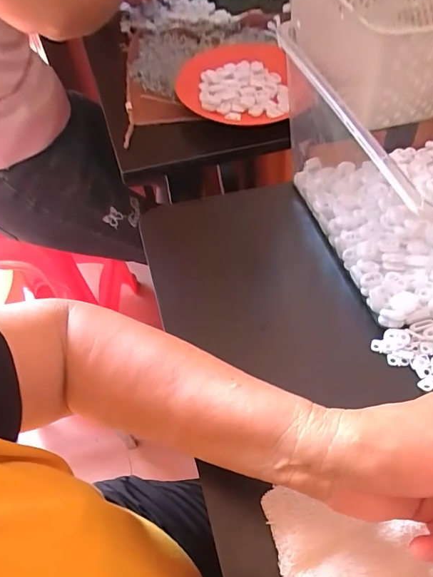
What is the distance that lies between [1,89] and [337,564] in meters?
0.864

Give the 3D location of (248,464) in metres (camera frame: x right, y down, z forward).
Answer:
(0.020, 0.111, 0.234)

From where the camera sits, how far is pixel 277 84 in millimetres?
686

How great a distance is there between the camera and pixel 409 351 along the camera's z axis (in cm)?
35.7

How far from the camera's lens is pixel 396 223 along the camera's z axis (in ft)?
1.443

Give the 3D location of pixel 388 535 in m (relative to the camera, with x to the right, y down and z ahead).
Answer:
(0.118, 0.169, 0.238)

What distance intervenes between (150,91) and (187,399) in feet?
1.818

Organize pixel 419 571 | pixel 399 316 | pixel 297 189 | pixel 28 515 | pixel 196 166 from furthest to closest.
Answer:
pixel 196 166 → pixel 297 189 → pixel 399 316 → pixel 419 571 → pixel 28 515

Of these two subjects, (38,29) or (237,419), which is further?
(38,29)

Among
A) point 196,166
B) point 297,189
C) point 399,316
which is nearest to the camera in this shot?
point 399,316

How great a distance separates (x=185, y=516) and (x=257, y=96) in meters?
0.571

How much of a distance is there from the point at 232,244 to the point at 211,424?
30.3cm

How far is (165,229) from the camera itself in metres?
0.521

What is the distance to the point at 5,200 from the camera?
2.764 ft

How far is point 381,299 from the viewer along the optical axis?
0.383 m

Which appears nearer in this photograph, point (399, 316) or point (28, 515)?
point (28, 515)

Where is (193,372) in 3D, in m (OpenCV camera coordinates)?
(-0.014, 0.059, 0.263)

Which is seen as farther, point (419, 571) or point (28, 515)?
point (419, 571)

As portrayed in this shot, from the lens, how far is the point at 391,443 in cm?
18.6

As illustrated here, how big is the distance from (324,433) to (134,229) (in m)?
0.758

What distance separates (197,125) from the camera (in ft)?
2.047

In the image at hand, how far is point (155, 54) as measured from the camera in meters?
0.787

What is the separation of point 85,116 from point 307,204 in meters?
0.623
